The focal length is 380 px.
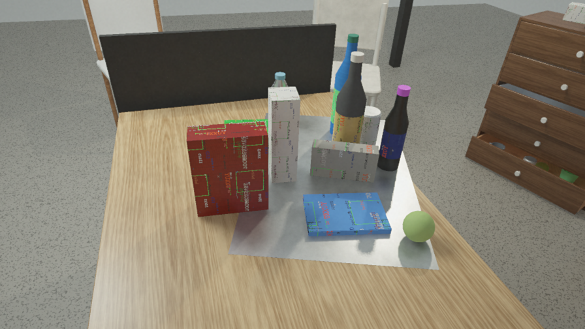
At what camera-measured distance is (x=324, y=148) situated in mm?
949

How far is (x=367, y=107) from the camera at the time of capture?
107.0 cm

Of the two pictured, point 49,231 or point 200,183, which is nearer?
point 200,183

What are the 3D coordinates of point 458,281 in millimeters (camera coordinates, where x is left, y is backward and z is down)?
(-322, -738, 228)

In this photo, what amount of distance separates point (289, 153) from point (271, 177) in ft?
0.282

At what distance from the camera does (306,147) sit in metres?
1.113

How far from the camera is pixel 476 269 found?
764mm

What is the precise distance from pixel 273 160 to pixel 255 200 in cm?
11.8

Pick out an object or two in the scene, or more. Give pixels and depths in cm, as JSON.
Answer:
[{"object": "book", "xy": [345, 214], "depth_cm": 86.4}, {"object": "bottle", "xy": [394, 132], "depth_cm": 96.1}, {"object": "box", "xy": [283, 133], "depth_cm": 89.0}]

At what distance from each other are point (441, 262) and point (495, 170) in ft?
5.551

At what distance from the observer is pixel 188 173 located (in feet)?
3.261

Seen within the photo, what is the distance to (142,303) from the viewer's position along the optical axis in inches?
26.64

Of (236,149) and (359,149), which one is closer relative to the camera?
(236,149)

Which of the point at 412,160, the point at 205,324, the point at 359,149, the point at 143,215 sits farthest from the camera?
the point at 412,160

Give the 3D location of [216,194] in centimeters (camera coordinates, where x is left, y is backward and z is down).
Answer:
(16.7, -83.3, 6.7)

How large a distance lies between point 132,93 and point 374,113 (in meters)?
0.803

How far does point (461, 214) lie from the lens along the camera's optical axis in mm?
1929

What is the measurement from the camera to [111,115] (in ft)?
8.714
